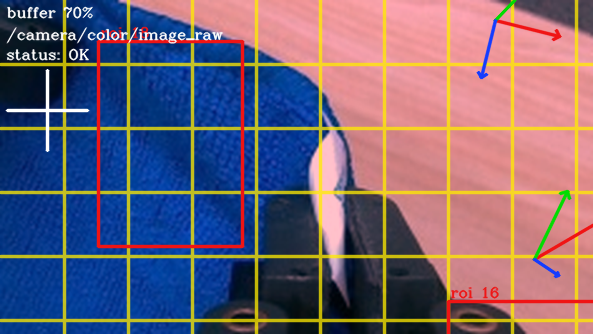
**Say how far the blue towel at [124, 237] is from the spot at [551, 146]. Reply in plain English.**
The blue towel at [124, 237] and the spot at [551, 146] are 20.1cm apart.

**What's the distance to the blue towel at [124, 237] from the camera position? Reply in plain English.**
Along the camera's viewing axis, the blue towel at [124, 237] is 12.5cm out.

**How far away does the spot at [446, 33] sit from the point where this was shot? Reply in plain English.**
In camera coordinates, the spot at [446, 33] has a depth of 29.7cm.

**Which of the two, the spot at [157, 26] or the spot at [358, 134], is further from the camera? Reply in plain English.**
Between the spot at [358, 134] and the spot at [157, 26], the one that lies farther from the camera is the spot at [358, 134].

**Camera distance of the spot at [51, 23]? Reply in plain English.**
The range from the camera to the spot at [51, 23] is 13.3cm.

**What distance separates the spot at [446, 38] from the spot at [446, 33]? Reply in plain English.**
The distance from the spot at [446, 38] to the spot at [446, 33] is 0.4cm.

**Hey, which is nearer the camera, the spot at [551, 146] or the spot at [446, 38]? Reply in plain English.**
Between the spot at [551, 146] and the spot at [446, 38], the lens is nearest to the spot at [551, 146].

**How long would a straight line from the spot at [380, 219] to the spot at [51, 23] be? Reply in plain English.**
The vector from the spot at [380, 219] to the spot at [51, 23] has a length of 9.5cm.

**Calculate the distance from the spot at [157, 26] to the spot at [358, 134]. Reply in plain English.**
Straight-line distance, the spot at [157, 26] to the spot at [358, 134]: 15.2cm.

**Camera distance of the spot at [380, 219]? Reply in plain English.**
From where the picture was taken, the spot at [380, 219] is about 9.2cm away.

